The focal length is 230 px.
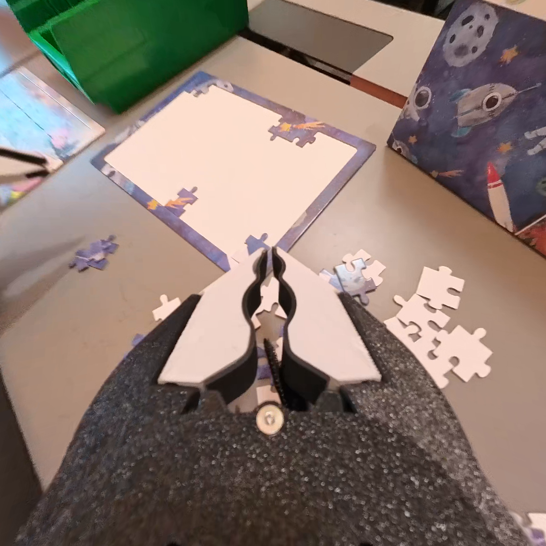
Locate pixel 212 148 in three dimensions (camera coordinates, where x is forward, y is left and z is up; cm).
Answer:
(28.9, 7.6, 15.7)

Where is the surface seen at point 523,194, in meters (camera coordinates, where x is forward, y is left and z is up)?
(0.183, -0.200, 0.063)

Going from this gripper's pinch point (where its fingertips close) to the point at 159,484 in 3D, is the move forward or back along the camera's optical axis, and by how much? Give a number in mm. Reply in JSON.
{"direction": "back", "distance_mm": 110}

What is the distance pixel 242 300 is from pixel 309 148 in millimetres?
243

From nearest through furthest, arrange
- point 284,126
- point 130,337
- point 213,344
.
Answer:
point 213,344 < point 130,337 < point 284,126

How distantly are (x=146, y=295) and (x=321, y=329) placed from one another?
0.205 meters

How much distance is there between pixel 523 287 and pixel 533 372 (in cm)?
6.5

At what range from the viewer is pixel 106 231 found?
263mm

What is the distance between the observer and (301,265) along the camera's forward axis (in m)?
0.114

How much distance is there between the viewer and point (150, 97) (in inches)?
13.57

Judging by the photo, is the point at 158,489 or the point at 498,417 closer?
the point at 158,489

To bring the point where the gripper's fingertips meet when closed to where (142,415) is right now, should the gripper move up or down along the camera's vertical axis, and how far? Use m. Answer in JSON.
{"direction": "down", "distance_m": 0.050}

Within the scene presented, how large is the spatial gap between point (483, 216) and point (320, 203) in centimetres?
14.8

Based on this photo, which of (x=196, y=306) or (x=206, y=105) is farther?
(x=206, y=105)

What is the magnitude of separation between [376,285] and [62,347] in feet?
0.976

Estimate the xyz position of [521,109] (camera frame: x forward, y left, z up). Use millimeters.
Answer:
(161, -175, 115)

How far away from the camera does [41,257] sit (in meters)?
0.261

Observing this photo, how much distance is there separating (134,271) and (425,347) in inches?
10.82

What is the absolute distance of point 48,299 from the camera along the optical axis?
240 mm

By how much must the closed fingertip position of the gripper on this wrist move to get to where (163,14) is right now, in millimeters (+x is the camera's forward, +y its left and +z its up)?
(145, 141, 319)

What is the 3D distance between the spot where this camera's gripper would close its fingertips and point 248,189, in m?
0.135

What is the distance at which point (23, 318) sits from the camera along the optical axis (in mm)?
235

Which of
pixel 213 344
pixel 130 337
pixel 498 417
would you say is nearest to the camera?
pixel 213 344

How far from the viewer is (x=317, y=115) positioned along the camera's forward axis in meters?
0.287

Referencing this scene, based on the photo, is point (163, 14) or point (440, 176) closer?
point (440, 176)

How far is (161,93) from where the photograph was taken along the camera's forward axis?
0.345m

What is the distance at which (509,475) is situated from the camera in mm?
145
